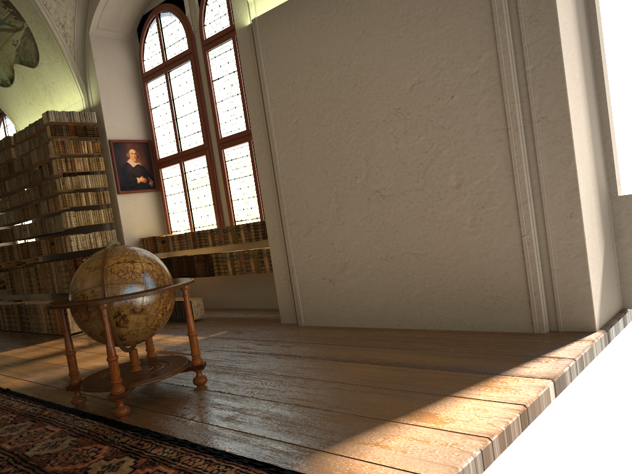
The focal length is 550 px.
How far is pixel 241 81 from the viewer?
8589 mm

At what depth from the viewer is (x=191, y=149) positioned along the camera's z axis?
9.70 metres

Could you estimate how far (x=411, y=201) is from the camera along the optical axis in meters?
5.80

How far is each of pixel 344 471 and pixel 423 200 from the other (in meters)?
3.39

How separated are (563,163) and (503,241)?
871 mm

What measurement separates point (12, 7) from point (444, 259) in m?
8.72

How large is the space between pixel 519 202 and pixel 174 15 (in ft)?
23.5

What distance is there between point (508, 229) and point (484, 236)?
259 millimetres

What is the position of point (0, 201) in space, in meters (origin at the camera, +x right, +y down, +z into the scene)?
(-6.54, -0.96, 11.35)

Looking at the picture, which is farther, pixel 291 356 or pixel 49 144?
pixel 49 144

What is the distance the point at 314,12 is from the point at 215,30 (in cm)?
321

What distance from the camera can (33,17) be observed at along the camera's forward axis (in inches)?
372

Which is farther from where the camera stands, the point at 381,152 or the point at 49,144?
the point at 49,144

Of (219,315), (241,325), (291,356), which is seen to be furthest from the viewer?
(219,315)

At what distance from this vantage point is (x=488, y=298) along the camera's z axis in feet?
17.7

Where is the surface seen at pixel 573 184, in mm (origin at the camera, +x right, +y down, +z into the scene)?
(2258, -560, 4807)

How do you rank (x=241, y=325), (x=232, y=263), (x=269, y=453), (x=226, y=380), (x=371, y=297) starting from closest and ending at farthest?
(x=269, y=453) → (x=226, y=380) → (x=371, y=297) → (x=241, y=325) → (x=232, y=263)

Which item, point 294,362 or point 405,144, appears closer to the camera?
point 294,362

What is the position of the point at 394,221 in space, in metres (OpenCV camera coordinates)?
(0.86, -0.29, 5.99)

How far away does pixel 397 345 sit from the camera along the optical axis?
5.40 meters

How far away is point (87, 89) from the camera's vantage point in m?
10.2

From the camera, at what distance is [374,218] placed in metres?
6.15

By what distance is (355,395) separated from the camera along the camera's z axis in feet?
13.6
